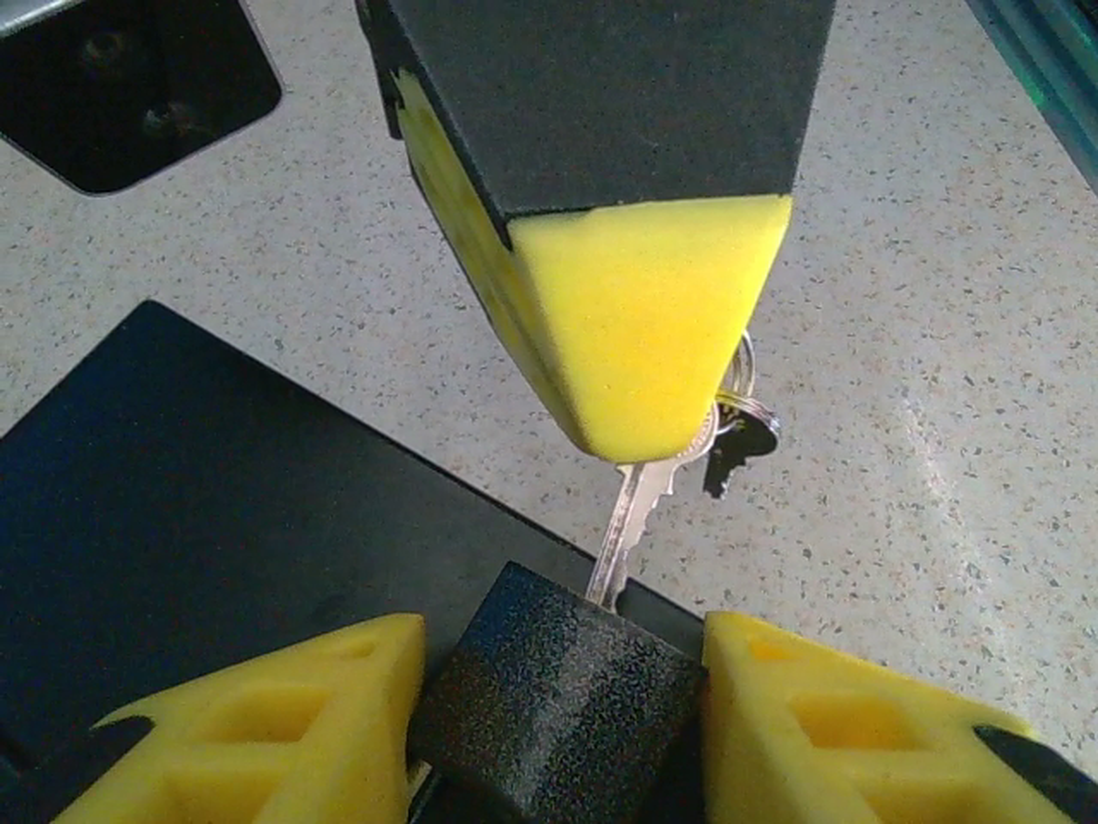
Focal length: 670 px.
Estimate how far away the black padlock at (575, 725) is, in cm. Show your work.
Real span ~ 2.9 cm
Edge pixels: (449, 652), (656, 773)
Span in the image = sqrt((656 - 449)**2 + (773 - 652)**2) = 240 px
Depth = focal length * real span / span in the image = 670 * 2.9 / 240 = 8.1 cm
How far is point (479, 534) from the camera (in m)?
0.110
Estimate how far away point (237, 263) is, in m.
0.373
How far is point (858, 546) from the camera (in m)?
0.269
